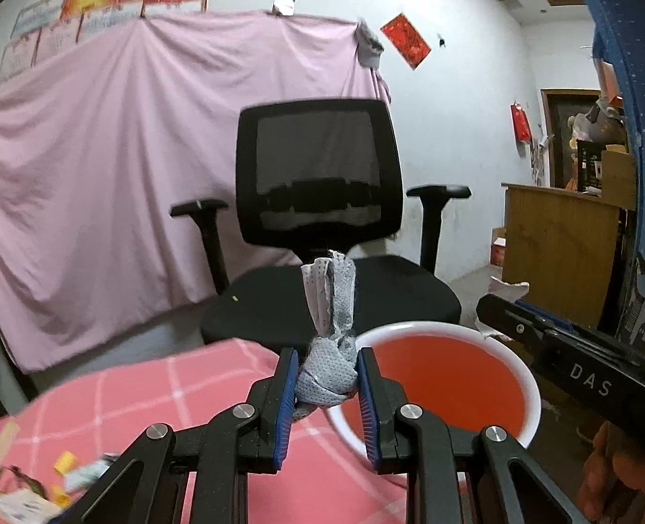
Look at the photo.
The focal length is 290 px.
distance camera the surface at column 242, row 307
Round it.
I'd say 52 centimetres.
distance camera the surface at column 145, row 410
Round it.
I'd say 22 centimetres.
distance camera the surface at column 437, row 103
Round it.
I'd say 149 centimetres.
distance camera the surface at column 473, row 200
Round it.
I'd say 185 centimetres.
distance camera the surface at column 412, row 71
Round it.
I'd say 134 centimetres.
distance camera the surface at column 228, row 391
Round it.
I'd say 26 centimetres.
